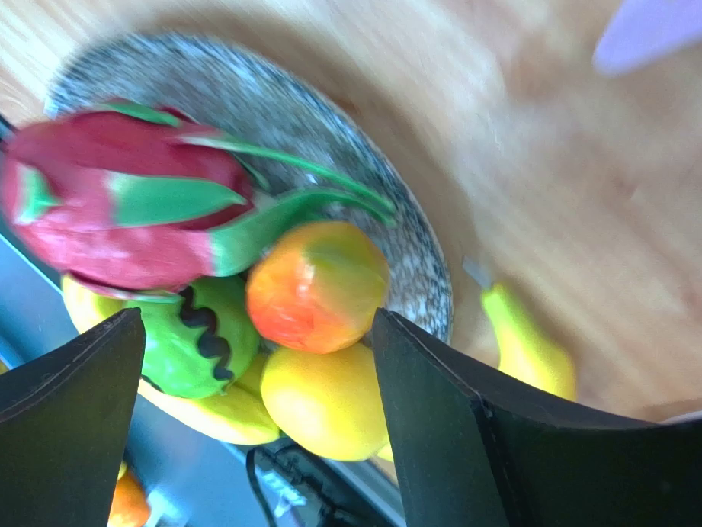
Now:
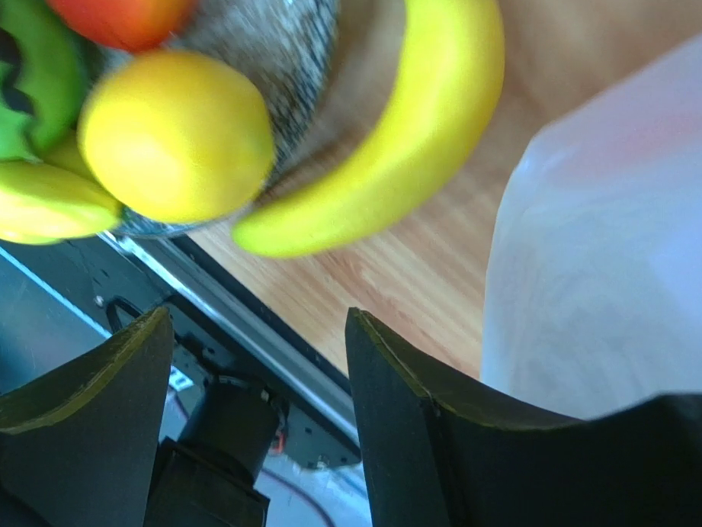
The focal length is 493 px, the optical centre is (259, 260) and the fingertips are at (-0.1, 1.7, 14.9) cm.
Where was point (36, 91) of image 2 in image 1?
[233, 366]
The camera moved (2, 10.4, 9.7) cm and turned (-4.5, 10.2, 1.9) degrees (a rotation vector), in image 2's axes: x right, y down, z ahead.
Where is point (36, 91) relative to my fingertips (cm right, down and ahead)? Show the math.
In image 1: (233, 366)
Lens distortion: small
Without the rotation = (233, 366) rotated by (4.5, -10.2, -1.9) degrees = (147, 330)
Parallax in y = 330 − 91 = 239 px
Pixels from centre = 330 − 260 = 70 px
Depth = (focal length × move down − pixels from centre × move ahead) / parallax = (493 × 10.4 − 70 × 9.7) / 239 = (5127.2 − 679) / 239 = 4448.2 / 239 = 18.6 cm
Right of the camera ≈ -8.5 cm
Down from the camera ≈ -6.5 cm
Offset = (right, down, depth) − fingertips = (-8.5, -6.5, 18.6) − (-0.1, 1.7, 14.9) = (-8.4, -8.2, 3.7) cm
Would the fingertips close on that exact spot? no
